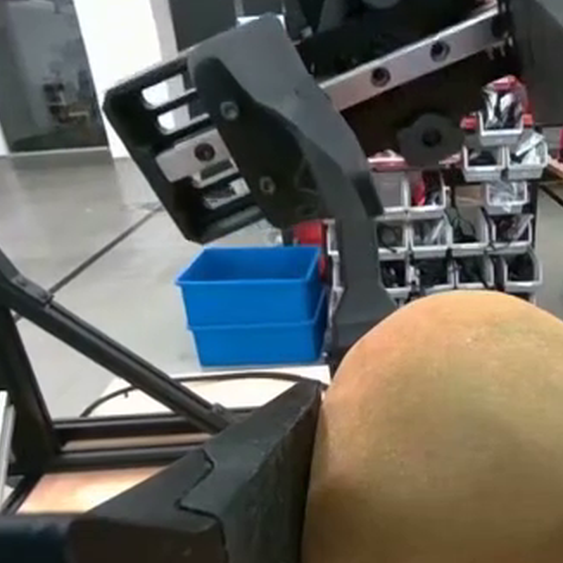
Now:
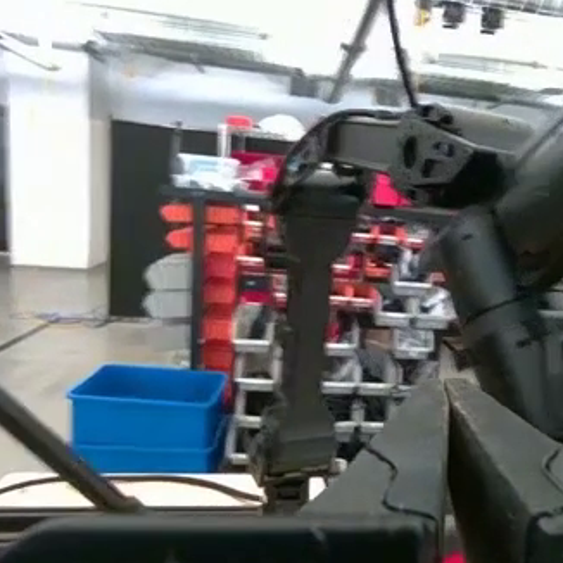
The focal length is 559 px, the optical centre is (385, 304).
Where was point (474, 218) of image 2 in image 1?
moved
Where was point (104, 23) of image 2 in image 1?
out of view
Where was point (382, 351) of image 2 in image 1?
[475, 208]
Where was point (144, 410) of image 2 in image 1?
[247, 289]
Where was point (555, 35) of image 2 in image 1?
out of view
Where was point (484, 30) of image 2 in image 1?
out of view
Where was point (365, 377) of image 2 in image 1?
[457, 238]
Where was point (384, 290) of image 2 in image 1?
[471, 143]
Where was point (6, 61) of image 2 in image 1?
out of view
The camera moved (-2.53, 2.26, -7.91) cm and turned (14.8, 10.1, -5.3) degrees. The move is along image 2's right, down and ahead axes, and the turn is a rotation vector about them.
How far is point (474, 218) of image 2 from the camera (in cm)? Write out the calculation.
Match in image 1: it moved, so can't triangulate
Depth by eye: about 28.7 cm
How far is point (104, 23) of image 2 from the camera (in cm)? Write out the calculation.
Match in image 1: out of view, so can't triangulate
Depth by eye: about 462.4 cm
